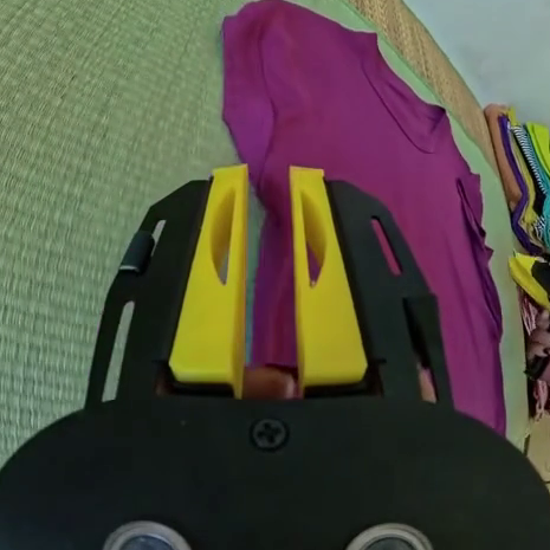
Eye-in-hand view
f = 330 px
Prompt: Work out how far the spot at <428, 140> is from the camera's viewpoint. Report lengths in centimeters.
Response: 50.7 centimeters

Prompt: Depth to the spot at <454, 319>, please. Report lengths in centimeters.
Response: 46.3 centimeters

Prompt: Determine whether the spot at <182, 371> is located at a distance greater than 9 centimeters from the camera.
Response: no

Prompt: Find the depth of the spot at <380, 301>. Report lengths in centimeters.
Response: 8.0 centimeters

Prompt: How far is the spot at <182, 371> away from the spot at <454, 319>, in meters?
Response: 0.487 meters

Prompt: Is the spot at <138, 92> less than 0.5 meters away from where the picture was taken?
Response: yes

